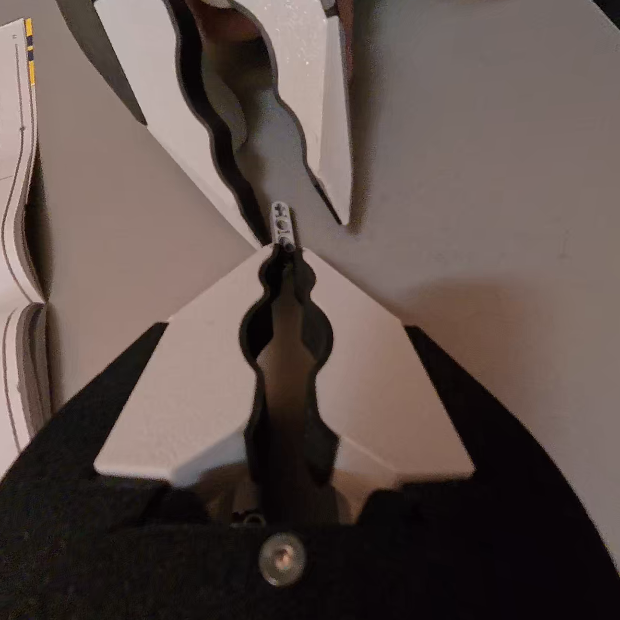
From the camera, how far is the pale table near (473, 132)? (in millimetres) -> It's roughly 173 millimetres from the lens.
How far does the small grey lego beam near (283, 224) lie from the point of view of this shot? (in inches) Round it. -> Approximately 7 inches.
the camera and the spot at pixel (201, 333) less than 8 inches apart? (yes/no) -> yes
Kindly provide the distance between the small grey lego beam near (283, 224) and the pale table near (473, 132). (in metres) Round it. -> Looks like 0.09 metres.
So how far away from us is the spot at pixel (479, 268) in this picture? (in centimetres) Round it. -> I'd say 16 centimetres.
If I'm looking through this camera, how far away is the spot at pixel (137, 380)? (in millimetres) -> Looks like 80 millimetres.
